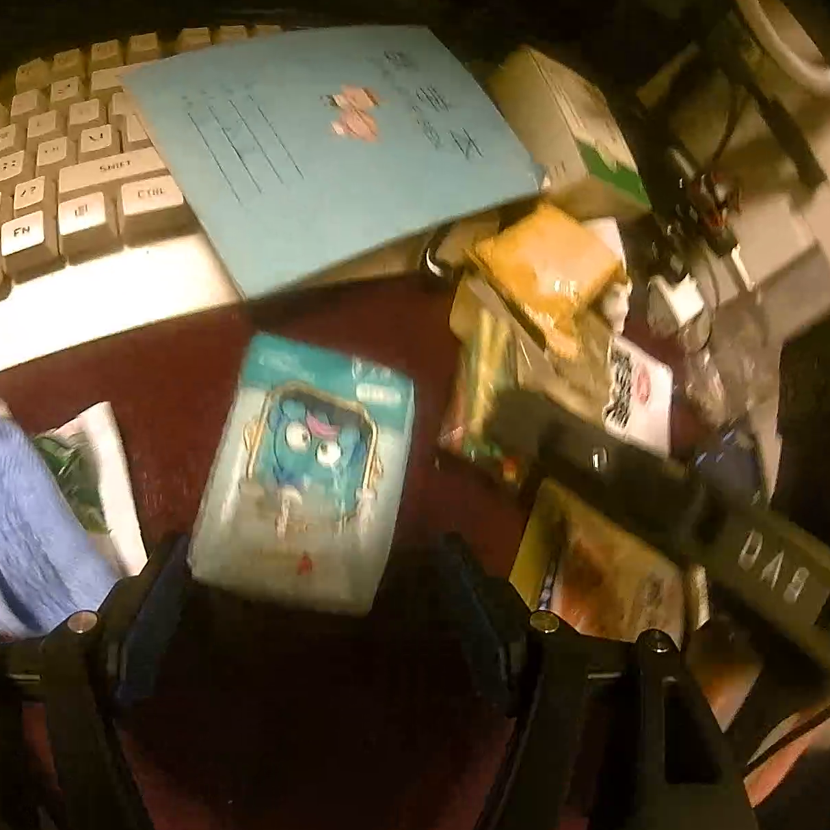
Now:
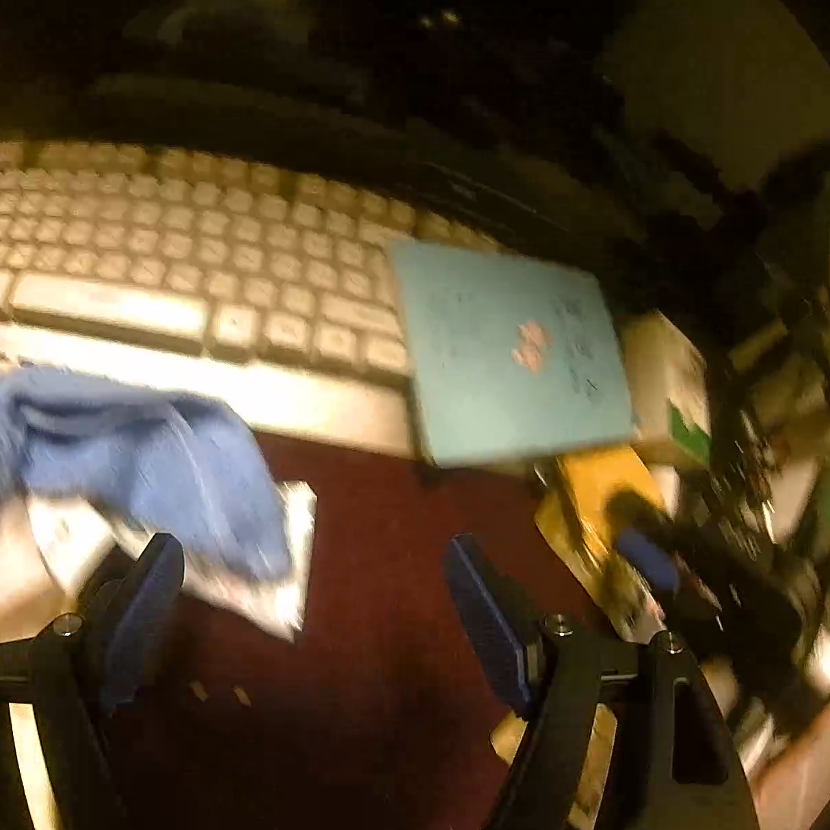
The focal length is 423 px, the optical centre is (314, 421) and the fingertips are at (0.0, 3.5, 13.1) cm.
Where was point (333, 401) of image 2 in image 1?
[107, 283]
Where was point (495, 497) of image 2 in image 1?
[382, 311]
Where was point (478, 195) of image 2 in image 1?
out of view
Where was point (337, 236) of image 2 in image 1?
[64, 103]
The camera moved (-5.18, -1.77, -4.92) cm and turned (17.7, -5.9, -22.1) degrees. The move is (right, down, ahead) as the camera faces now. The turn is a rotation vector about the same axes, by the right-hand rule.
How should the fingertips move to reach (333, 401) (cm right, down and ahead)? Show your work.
In image 1: (107, 283)
Lens distortion: too large to triangulate
Estimated depth ~ 19.6 cm
Right of the camera = (x - centre x) * depth / focal length = (333 - 314) * 19.6 / 423 = 0.9 cm
Down from the camera = (y - centre y) * depth / focal length = (401 - 421) * 19.6 / 423 = -0.9 cm
From the fingertips = (right, down, depth) - fingertips = (0.9, -0.9, 19.6) - (0.0, 3.5, 13.1) = (0.9, -4.4, 6.5) cm
Between the fingers? no
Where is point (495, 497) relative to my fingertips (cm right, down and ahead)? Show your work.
In image 1: (382, 311)
Lens distortion: too large to triangulate
Estimated depth ~ 20.0 cm
Right of the camera ~ 9.2 cm
Down from the camera ~ 3.9 cm
From the fingertips = (right, down, depth) - fingertips = (9.2, 3.9, 20.0) - (0.0, 3.5, 13.1) = (9.2, 0.4, 6.9) cm
Between the fingers? no
